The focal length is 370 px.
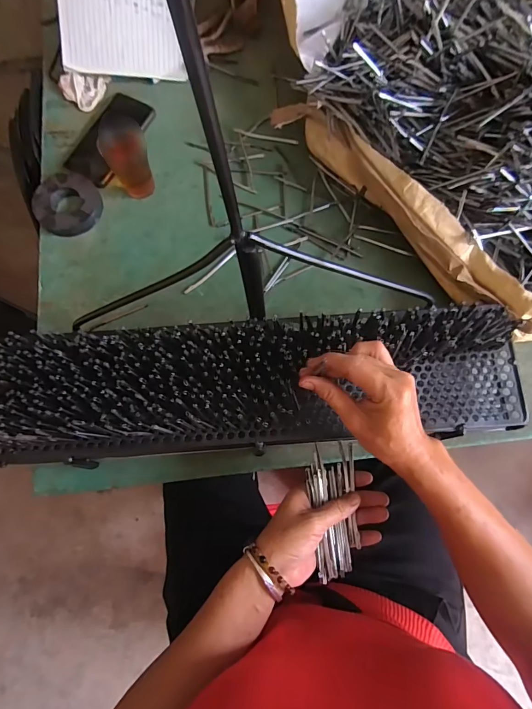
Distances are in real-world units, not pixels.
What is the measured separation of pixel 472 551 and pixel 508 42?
58.8cm

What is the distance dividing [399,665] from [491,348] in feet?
1.077

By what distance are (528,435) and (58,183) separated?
2.505ft

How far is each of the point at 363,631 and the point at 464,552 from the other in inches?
4.54

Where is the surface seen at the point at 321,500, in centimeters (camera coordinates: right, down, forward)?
(5.7, 15.2, 36.7)

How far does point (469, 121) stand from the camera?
1.642 ft

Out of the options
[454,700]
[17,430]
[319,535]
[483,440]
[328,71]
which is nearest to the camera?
[454,700]

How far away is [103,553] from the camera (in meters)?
1.009

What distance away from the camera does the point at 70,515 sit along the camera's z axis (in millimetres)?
1048

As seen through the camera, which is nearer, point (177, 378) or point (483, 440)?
point (177, 378)

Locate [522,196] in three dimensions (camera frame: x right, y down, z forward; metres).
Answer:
(0.310, -0.187, 0.454)

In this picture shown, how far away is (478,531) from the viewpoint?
0.962ft

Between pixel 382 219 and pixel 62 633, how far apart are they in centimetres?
127.5

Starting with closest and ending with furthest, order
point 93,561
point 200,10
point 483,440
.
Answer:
1. point 483,440
2. point 200,10
3. point 93,561

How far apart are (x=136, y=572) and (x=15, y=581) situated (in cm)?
32.7

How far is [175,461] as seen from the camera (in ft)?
1.530

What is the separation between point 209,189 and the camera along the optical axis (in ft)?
1.963

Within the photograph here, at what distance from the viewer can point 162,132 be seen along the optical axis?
63.8cm

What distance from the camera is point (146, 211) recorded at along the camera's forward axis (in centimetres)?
59.5

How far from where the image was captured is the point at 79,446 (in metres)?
0.408

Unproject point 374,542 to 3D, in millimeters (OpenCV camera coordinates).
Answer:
(108, 189, 352)

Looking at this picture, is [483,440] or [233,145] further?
[233,145]

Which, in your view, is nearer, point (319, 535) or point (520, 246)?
point (319, 535)
